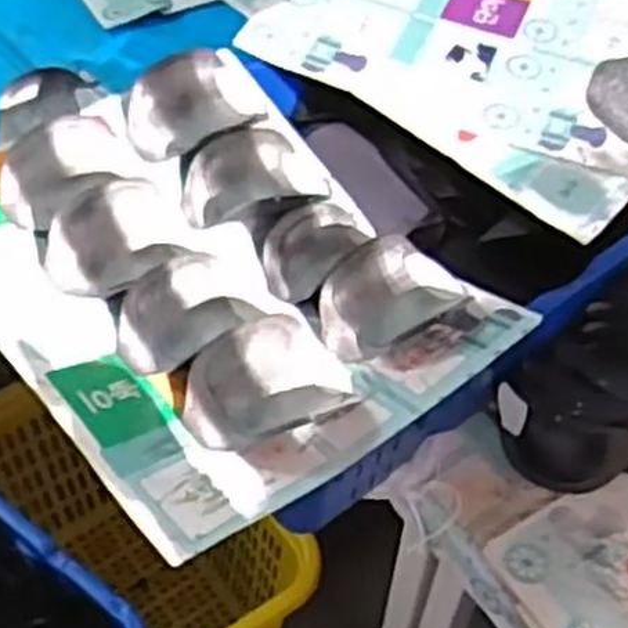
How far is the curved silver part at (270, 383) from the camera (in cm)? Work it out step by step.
Edges: (186, 427), (344, 365)
Actual size ≈ 13.4 cm
Size in pixels = sqrt((344 - 186)^2 + (427 - 365)^2) = 170 px
Focal length ≈ 1030 px
Depth = focal length * actual size / size in pixels = 1030 * 13.4 / 170 = 81.2 cm
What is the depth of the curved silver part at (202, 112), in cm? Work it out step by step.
Edges: (128, 139), (249, 75)
Actual size ≈ 13.7 cm
Size in pixels = sqrt((249 - 128)^2 + (139 - 75)^2) = 137 px
Depth = focal length * actual size / size in pixels = 1030 * 13.7 / 137 = 103.0 cm
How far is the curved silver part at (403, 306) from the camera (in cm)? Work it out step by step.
Edges: (323, 342), (445, 270)
Actual size ≈ 12.5 cm
Size in pixels = sqrt((445 - 323)^2 + (342 - 270)^2) = 142 px
Depth = focal length * actual size / size in pixels = 1030 * 12.5 / 142 = 90.7 cm
